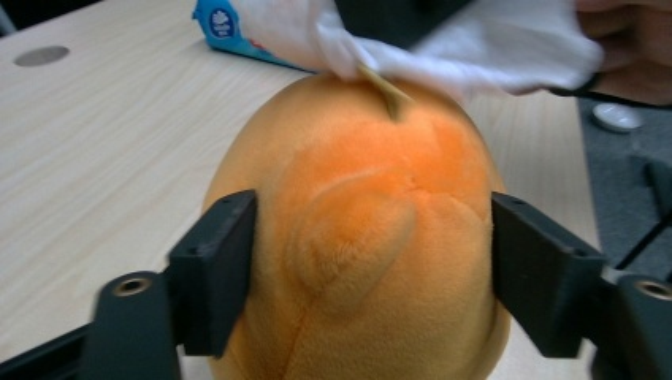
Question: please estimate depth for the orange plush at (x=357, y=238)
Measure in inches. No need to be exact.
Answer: 3 inches

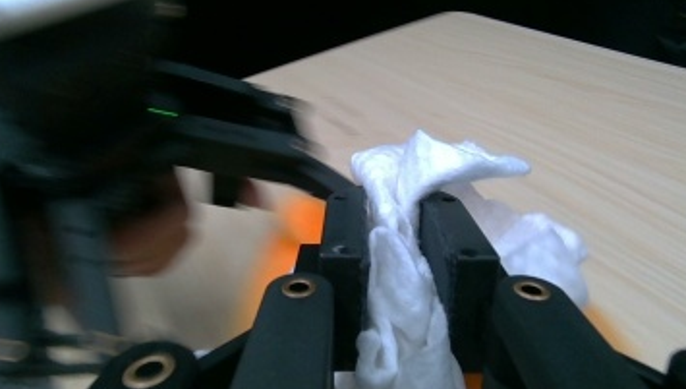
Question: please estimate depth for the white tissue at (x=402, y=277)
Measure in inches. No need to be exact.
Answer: 3 inches

